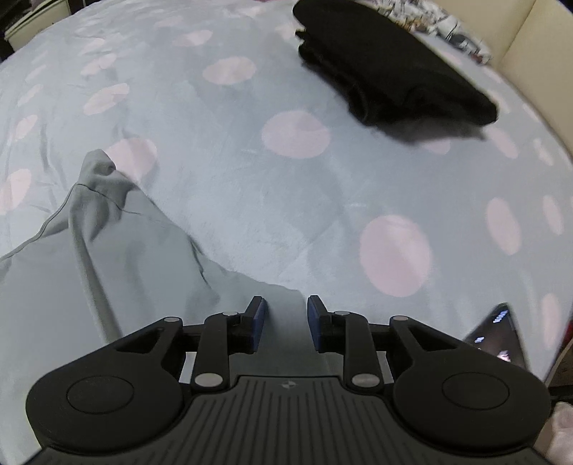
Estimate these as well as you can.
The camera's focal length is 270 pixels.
* **the folded black garment at pixel (390, 68) distance from lens (millimeters):** 205
* **the bed at pixel (222, 171) depth value (millimeters):** 224
* **viewer distance to the pale blue-grey blanket at pixel (250, 200) (millimeters):** 215
